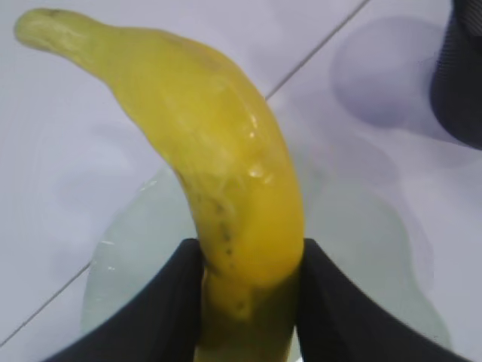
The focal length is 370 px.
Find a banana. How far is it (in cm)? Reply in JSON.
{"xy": [218, 158], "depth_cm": 8.9}
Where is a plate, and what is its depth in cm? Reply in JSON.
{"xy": [361, 249], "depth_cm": 24.4}
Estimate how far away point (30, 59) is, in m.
0.38
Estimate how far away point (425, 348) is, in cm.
6.4
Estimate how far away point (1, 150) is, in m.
0.37
